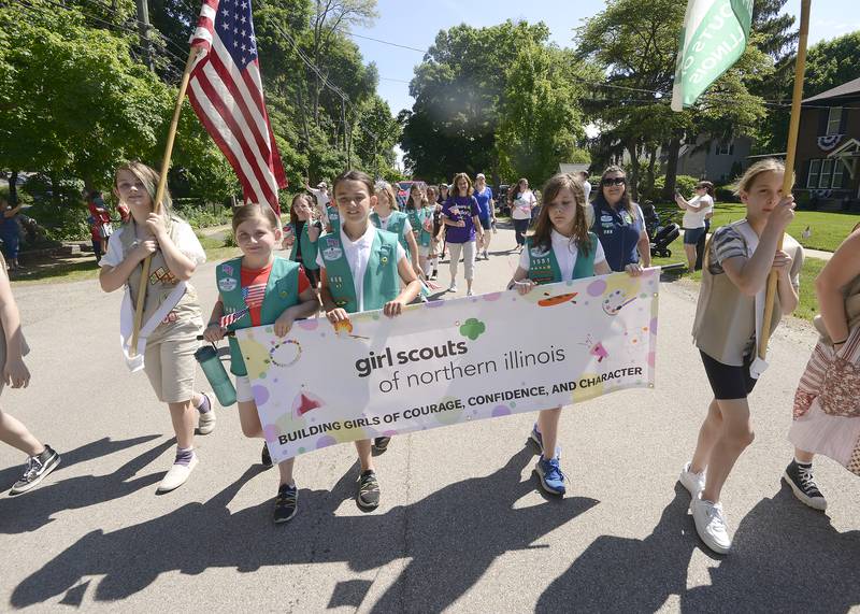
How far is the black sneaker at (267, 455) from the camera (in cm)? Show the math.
Edges: (263, 443), (270, 467)
True size across the line of sight: about 18.4 cm
Size in pixels = sqrt((270 - 263)^2 + (467 - 443)^2) = 25 px
Focal length: about 480 px
Depth = focal length * true size / size in pixels = 480 * 18.4 / 25 = 353.3 cm
